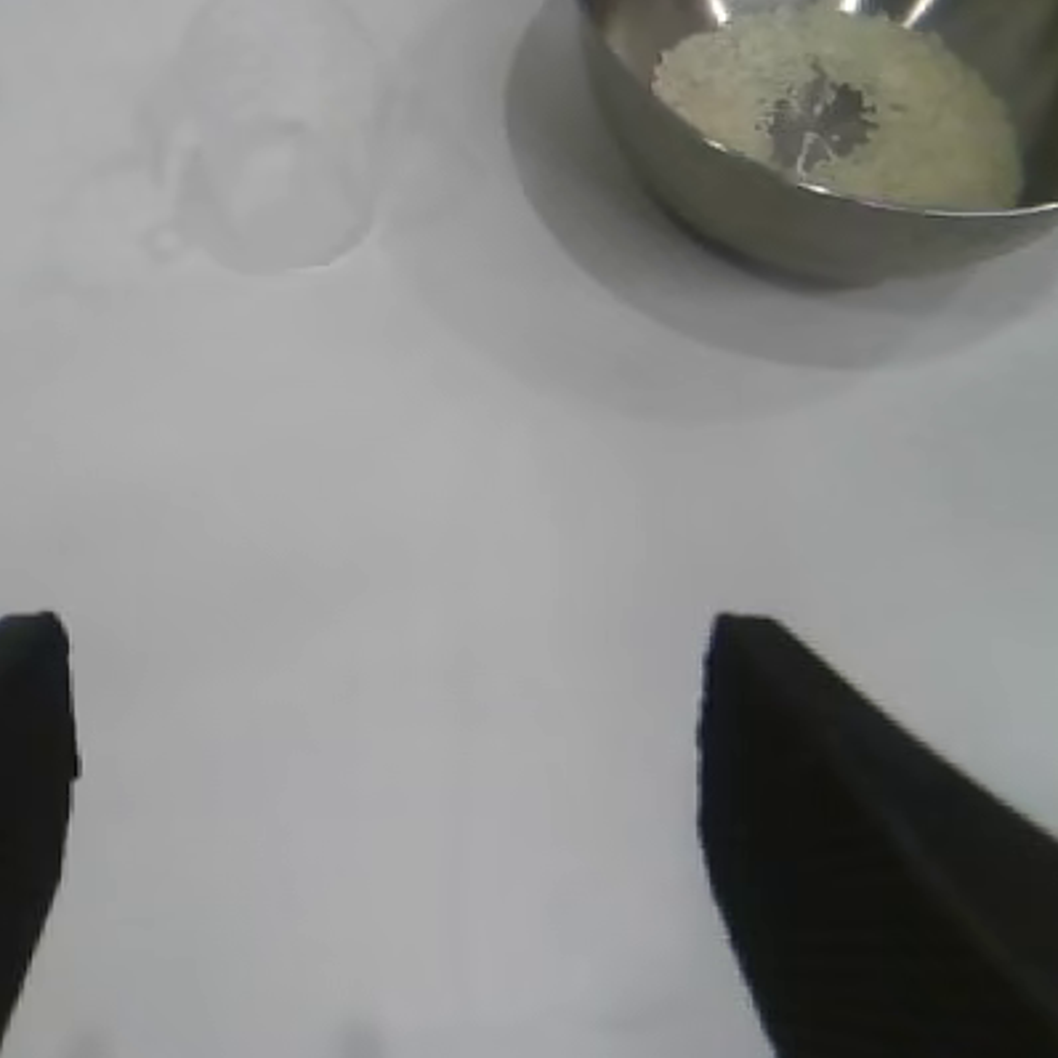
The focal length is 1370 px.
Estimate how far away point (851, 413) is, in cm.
44.7
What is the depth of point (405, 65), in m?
0.509
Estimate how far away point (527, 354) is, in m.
0.452
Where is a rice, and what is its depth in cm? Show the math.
Location: (859, 105)
Edges: (678, 44), (1019, 157)
Apparent size = sqrt((1019 - 678)^2 + (157 - 44)^2) = 359 px
Physical size: about 12.6 cm
Distance = focal length * physical size / apparent size = 1370 * 12.6 / 359 = 48.1 cm
